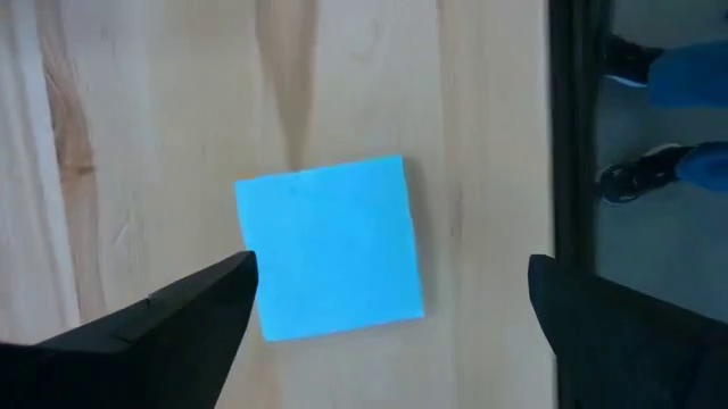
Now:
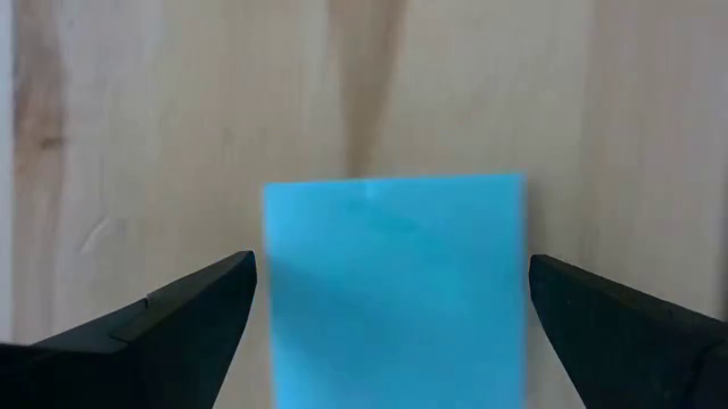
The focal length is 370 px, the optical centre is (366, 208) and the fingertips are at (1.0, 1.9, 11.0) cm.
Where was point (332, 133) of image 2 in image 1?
[275, 142]
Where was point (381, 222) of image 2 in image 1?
[315, 197]
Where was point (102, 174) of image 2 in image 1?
[123, 188]
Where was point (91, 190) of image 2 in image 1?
[117, 200]
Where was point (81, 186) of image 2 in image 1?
[110, 198]
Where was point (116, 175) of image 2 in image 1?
[133, 188]
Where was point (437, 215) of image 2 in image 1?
[352, 189]
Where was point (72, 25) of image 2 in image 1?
[87, 89]
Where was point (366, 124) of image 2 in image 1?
[297, 134]
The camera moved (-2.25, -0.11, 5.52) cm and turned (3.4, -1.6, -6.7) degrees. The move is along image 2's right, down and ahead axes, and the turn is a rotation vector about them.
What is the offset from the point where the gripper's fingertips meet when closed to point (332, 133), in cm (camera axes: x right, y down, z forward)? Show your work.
In image 1: (275, 142)
Lens distortion: small
Corrected for the turn = (275, 142) rotated by (-3.4, 1.6, 6.7) degrees = (294, 155)
Parallax in x = 294 − 332 = -38 px
Pixels from centre = 294 − 366 = -72 px
Depth = (focal length × move right − pixels from centre × move ahead) ÷ parallax = (370 × (-2.25) − (-72) × 5.52) ÷ (-38) = (-832.5 − (-397.44)) ÷ (-38) = -435.06 ÷ (-38) = 11.4 cm
Right of the camera = (x − centre x) × depth ÷ focal length = (332 − 366) × 11.4 ÷ 370 = -1.0 cm
Down from the camera = (y − centre y) × depth ÷ focal length = (133 − 208) × 11.4 ÷ 370 = -2.3 cm
From the fingertips = (right, down, depth) − fingertips = (-1.0, -2.3, 11.4) − (1.0, 1.9, 11.0) = (-2.0, -4.2, 0.4) cm
Between the fingers? no
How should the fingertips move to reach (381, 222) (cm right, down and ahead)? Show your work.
In image 1: (315, 197)
Lens distortion: small
Corrected for the turn = (315, 197) rotated by (-3.4, 1.6, 6.7) degrees = (326, 214)
Parallax in x = 326 − 381 = -55 px
Pixels from centre = 326 − 366 = -40 px
Depth = (focal length × move right − pixels from centre × move ahead) ÷ parallax = (370 × (-2.25) − (-40) × 5.52) ÷ (-55) = (-832.5 − (-220.8)) ÷ (-55) = -611.7 ÷ (-55) = 11.1 cm
Right of the camera = (x − centre x) × depth ÷ focal length = (381 − 366) × 11.1 ÷ 370 = 0.5 cm
Down from the camera = (y − centre y) × depth ÷ focal length = (222 − 208) × 11.1 ÷ 370 = 0.4 cm
From the fingertips = (right, down, depth) − fingertips = (0.5, 0.4, 11.1) − (1.0, 1.9, 11.0) = (-0.5, -1.5, 0.1) cm
Between the fingers? maybe
